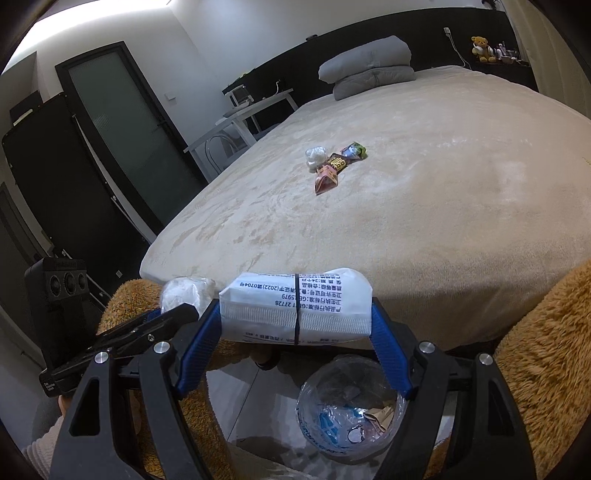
At what distance from the camera does the white tissue packet at [296, 308] appear?
a: 15.1 cm
b: 10.1 cm
=> b
At what distance from the camera does the spot at pixel [246, 135] appear?
a: 127.0 cm
b: 181.9 cm
=> a
At what distance from the camera does the spot at pixel [363, 228] appear?
a: 27.1 cm
b: 42.3 cm
=> a
At what distance from the camera does the spot at pixel [216, 266] appear?
a: 39.3 cm
b: 77.3 cm
c: 55.1 cm
=> a
At what distance from the camera does the spot at pixel [262, 226] appear?
a: 39.0 cm
b: 54.8 cm
=> a
At what distance from the camera does the dark door at [122, 126] appear?
a: 64.9 cm
b: 111.6 cm
=> b
What's the as-the-crow-flies distance from the dark door at [122, 126] to the white tissue packet at [296, 308]?
a: 182.1 cm
b: 372.4 cm
=> a
